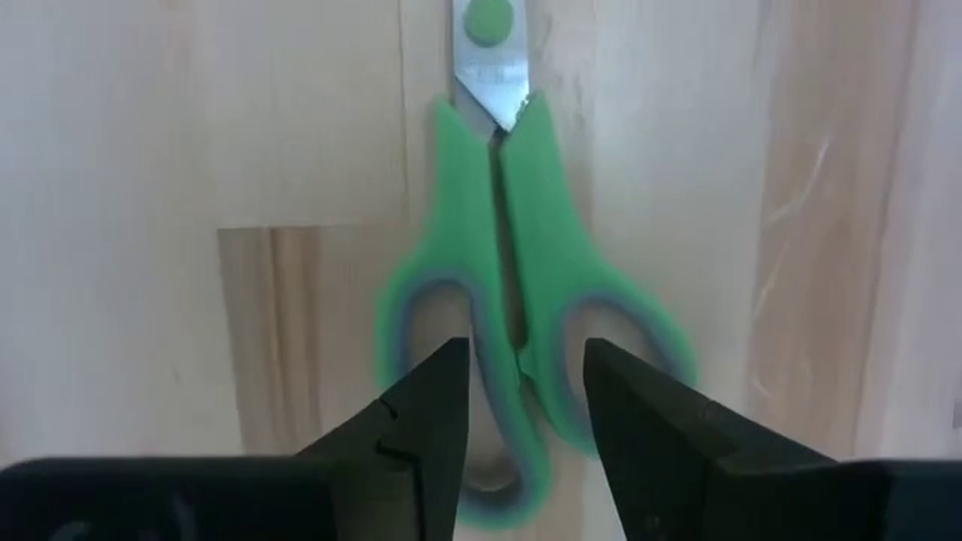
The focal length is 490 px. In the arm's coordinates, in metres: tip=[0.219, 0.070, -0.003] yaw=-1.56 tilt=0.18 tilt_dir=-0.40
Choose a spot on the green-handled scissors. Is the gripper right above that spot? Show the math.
Green-handled scissors: at (550, 256)
Going straight down, the gripper lands at: (523, 342)
Gap right in the image ≈ 0.006 m
Gap up in the image ≈ 0.022 m
Image right, in the arm's axes = (cos(yaw), sin(yaw)) = (cos(-1.56), sin(-1.56)) = (0.011, -1.000)
Image up, in the arm's axes = (-sin(yaw), cos(yaw)) = (1.000, 0.011)
Move = gap right × image right + gap up × image up = 0.006 × (0.011, -1.000) + 0.022 × (1.000, 0.011) = (0.022, -0.006) m
Goal = tip + move = (0.219, 0.070) + (0.022, -0.006) = (0.241, 0.064) m
Length of the move = √(0.022² + (-0.006)²) = 0.023 m
Lined up (within 0.02 m)? 0.023 ≥ 0.02, so no
